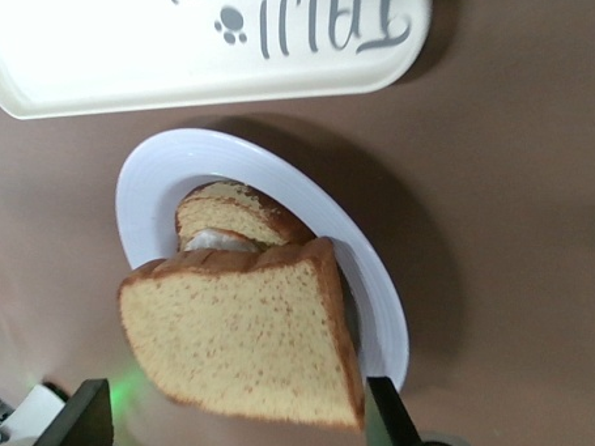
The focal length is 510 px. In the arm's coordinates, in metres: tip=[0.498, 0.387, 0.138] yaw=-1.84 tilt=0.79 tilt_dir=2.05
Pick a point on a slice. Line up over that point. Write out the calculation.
Slice: pixel (238, 332)
Where the gripper would land: (410, 194)
Gap right in the picture ≈ -0.060 m
Gap up in the picture ≈ -0.077 m
Picture right, in the arm's axes = (cos(yaw), sin(yaw)) = (cos(-1.84), sin(-1.84)) = (-0.266, -0.964)
Picture up, in the arm's axes = (-sin(yaw), cos(yaw)) = (0.964, -0.266)
Move = gap right * picture right + gap up * picture up = -0.060 * (-0.266, -0.964) + (-0.077) * (0.964, -0.266) = (-0.058, 0.078) m
Goal = tip + move = (0.498, 0.387) + (-0.058, 0.078) = (0.440, 0.465) m
Distance to move = sqrt((-0.058)^2 + 0.078^2) = 0.097 m
Lined up to begin with (within 0.02 m)? 0.097 >= 0.02, so no
